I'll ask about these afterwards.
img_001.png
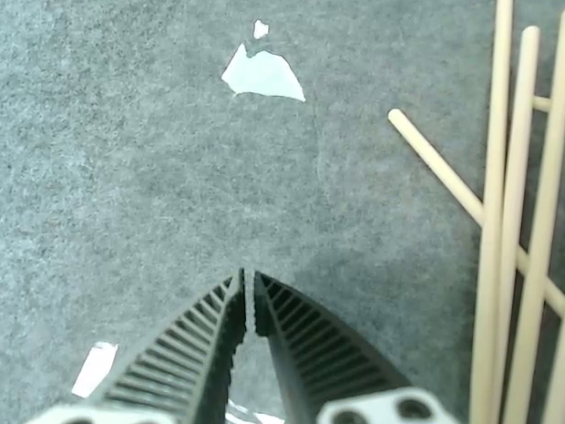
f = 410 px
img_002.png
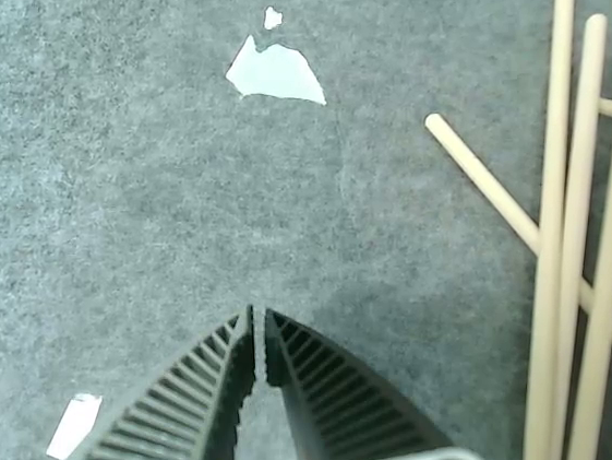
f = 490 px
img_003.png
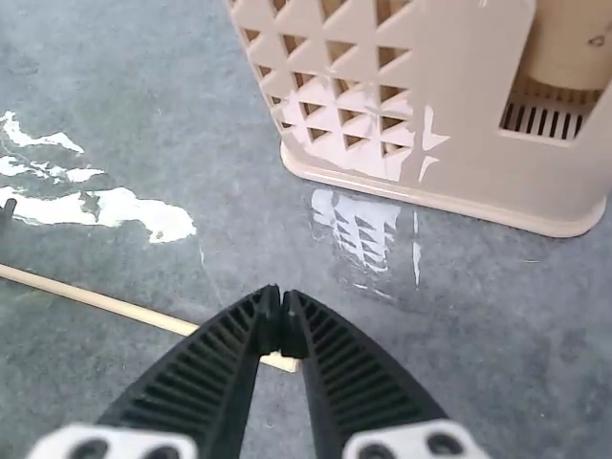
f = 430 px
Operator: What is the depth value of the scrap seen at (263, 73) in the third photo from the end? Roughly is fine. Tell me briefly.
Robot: It's 7 inches away.
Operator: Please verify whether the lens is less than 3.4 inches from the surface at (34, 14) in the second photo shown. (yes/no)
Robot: No
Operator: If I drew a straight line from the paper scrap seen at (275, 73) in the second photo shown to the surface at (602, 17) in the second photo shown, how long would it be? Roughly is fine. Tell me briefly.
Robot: About 4 inches apart.
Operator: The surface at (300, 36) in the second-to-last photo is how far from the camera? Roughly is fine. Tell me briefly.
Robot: Its depth is about 7 inches.
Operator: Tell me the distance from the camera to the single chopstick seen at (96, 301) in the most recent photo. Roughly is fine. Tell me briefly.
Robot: Around 8 inches.
